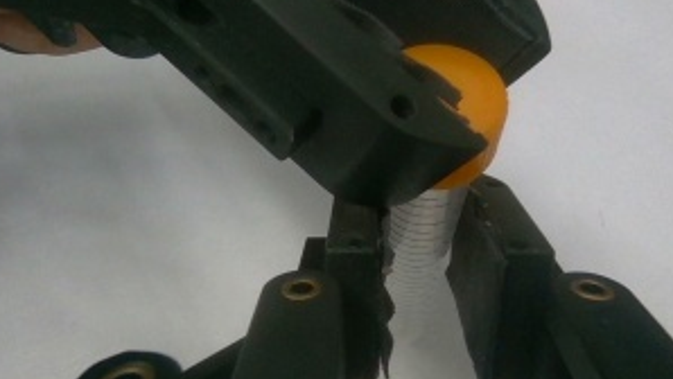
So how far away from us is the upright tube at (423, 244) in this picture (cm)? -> roughly 9.4cm
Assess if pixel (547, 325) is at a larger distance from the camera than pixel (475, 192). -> no
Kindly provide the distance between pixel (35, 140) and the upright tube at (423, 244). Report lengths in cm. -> roughly 25.5cm
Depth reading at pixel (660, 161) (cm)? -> roughly 23.2cm
